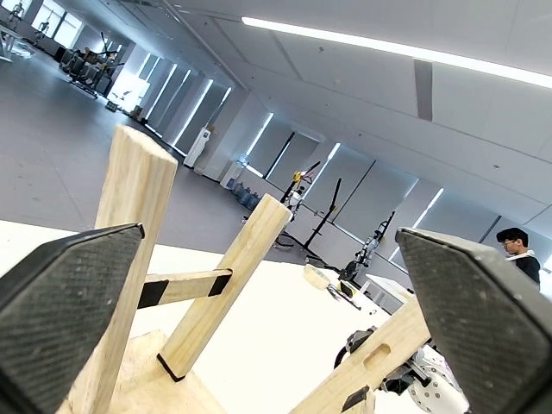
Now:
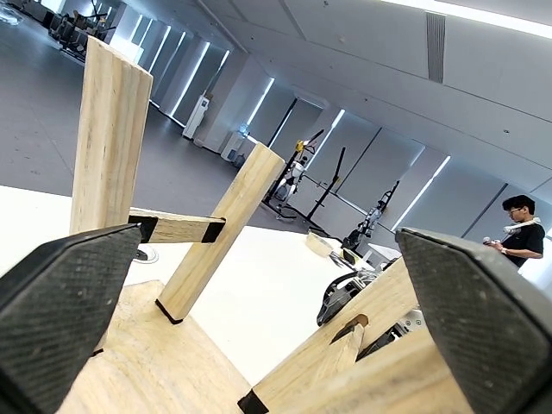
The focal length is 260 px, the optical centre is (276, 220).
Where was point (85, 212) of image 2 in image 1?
hidden
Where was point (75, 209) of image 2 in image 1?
hidden
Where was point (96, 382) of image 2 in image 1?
out of view
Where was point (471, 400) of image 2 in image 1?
on the gripper
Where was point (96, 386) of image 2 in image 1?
out of view
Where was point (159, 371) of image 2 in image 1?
out of view
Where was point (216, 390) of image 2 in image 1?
out of view
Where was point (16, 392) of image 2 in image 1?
on the gripper
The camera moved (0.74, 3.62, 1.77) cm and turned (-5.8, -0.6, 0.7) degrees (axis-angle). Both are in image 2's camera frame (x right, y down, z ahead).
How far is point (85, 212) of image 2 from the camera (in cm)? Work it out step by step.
In image 1: hidden, so can't triangulate
Depth by eye ≈ 14.5 cm
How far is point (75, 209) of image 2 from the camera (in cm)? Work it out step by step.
In image 1: hidden, so can't triangulate
Depth by eye ≈ 15.1 cm
